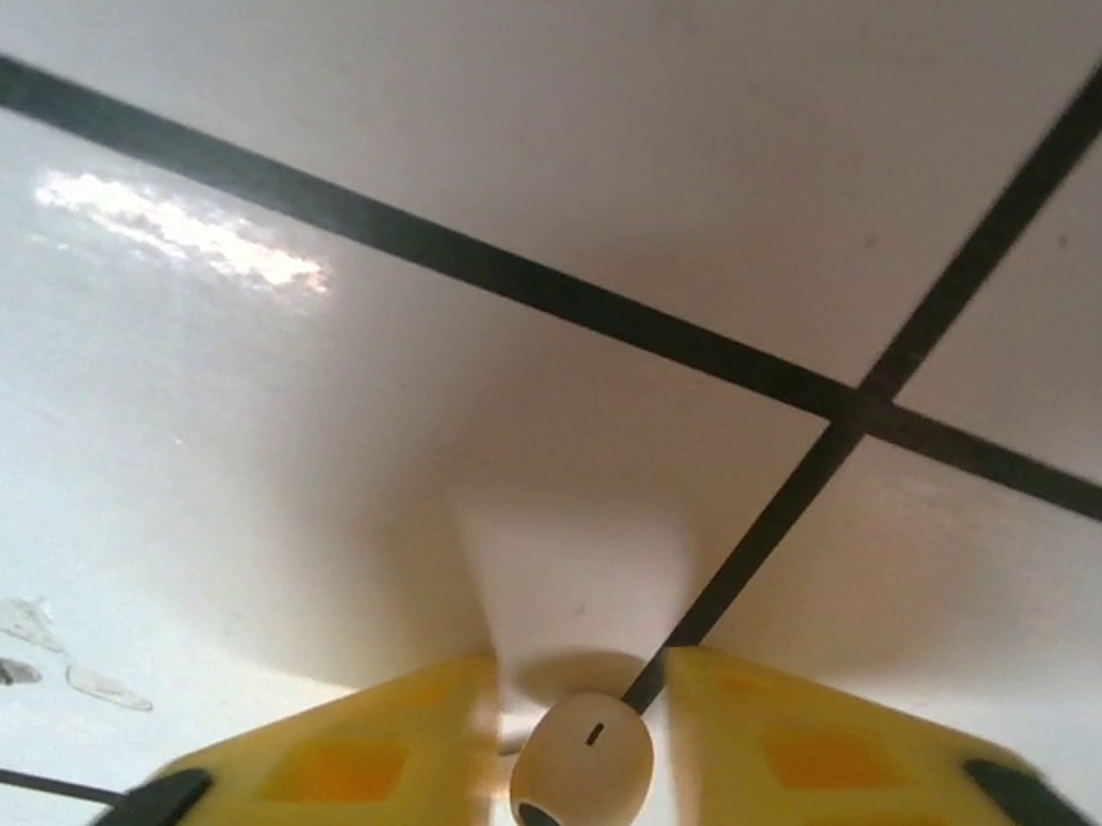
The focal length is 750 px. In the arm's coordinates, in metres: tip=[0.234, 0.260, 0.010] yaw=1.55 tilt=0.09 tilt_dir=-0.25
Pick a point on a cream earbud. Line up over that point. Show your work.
Cream earbud: at (583, 773)
Going straight down, the gripper lands at: (579, 688)
Error right in the image ~ 0.001 m
Error up in the image ~ -0.001 m
Image right, in the arm's axes = (cos(yaw), sin(yaw)) = (cos(1.55), sin(1.55)) = (0.021, 1.000)
Image up, in the arm's axes = (-sin(yaw), cos(yaw)) = (-1.000, 0.021)
Move = error right * image right + error up * image up = 0.001 * (0.021, 1.000) + (-0.001) * (-1.000, 0.021) = (0.001, 0.001) m
Goal = tip + move = (0.234, 0.260) + (0.001, 0.001) = (0.235, 0.261) m
Length of the move = sqrt(0.001**2 + 0.001**2) = 0.001 m
Lined up to begin with (within 0.02 m)? 0.001 < 0.02, so yes
